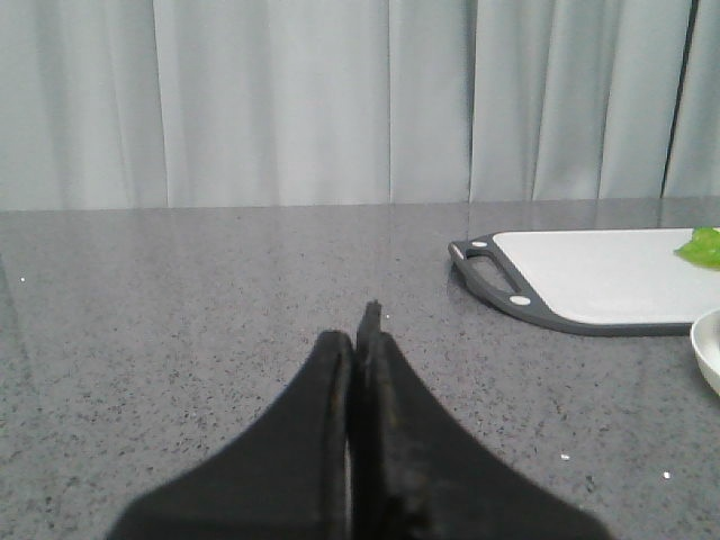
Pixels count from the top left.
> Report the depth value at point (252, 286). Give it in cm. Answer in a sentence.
It's roughly 48.8 cm from the lens.
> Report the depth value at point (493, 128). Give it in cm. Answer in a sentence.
It's roughly 76.7 cm from the lens.
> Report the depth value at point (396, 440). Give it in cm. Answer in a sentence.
It's roughly 7.7 cm from the lens.
